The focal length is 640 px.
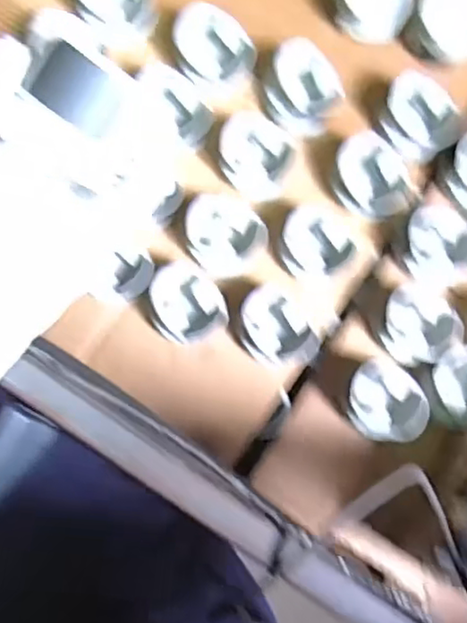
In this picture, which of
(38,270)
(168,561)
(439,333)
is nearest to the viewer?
(38,270)

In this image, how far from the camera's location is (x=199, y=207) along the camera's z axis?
2.225ft

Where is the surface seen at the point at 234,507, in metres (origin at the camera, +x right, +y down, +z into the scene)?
(0.001, 0.103, 0.336)

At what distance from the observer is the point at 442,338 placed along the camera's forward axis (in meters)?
0.674

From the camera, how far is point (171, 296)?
66.7cm

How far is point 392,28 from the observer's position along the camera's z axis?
0.730m

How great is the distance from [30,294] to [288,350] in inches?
14.74

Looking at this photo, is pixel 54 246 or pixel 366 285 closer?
pixel 54 246

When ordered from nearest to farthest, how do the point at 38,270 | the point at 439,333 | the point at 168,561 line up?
the point at 38,270 → the point at 168,561 → the point at 439,333

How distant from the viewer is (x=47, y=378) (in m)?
0.328

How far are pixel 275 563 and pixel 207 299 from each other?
36.2 centimetres

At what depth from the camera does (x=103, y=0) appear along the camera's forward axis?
670 millimetres

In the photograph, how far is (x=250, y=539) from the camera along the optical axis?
33.3 centimetres

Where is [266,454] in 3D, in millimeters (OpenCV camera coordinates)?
(35, 153, 684)

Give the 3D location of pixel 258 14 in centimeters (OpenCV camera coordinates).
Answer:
(2.8, -34.3, 74.6)

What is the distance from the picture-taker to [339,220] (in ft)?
2.295

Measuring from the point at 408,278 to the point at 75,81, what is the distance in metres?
0.504

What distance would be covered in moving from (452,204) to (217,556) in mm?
511

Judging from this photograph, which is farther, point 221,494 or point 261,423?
point 261,423

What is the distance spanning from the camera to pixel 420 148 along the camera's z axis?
0.716 m

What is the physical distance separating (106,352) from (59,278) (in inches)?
13.62

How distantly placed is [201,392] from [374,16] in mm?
461

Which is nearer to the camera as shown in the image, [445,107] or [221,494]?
[221,494]
